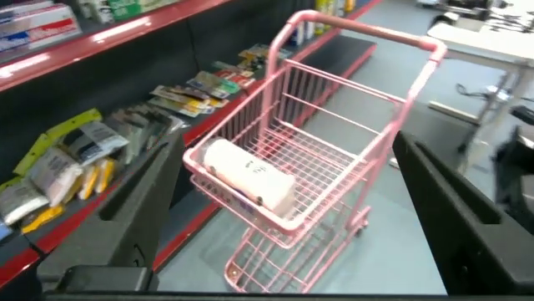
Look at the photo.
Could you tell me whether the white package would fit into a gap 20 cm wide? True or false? True.
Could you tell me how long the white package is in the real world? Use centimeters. 21
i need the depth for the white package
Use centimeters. 54
